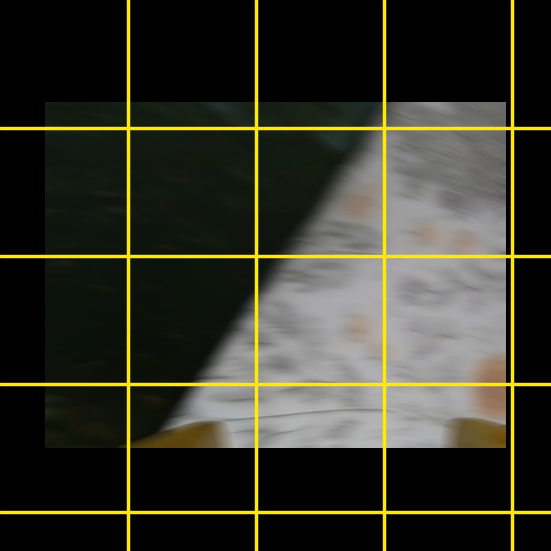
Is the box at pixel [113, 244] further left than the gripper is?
yes
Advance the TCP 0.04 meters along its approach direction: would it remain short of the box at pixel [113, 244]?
yes
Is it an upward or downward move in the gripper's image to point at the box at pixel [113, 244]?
up
